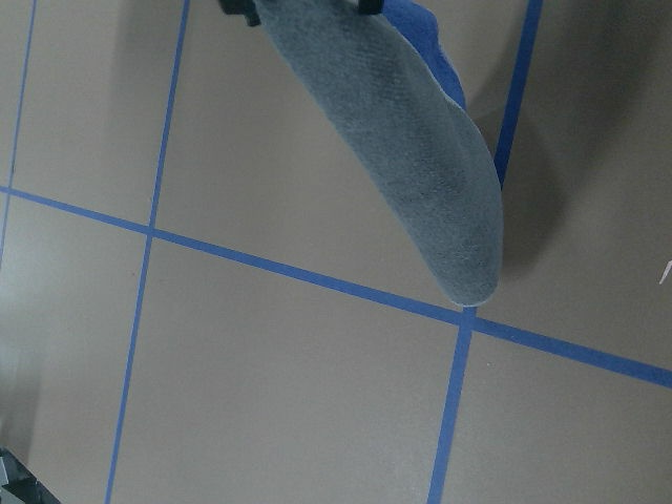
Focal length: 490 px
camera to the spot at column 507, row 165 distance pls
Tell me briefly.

Estimated at 0.347 meters.

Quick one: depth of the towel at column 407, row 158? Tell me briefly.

Depth: 0.219 meters.

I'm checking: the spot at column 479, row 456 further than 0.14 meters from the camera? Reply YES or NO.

YES.

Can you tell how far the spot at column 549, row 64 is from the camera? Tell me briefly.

0.334 meters or so.

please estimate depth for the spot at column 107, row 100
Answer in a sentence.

I'd estimate 0.649 meters.

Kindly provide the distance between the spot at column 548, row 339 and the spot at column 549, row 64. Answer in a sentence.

They're about 0.187 meters apart.

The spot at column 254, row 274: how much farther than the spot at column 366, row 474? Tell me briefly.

Looks like 0.083 meters.

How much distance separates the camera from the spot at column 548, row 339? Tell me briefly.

Close to 0.326 meters.

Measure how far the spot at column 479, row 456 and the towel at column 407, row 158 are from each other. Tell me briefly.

Roughly 0.239 meters.

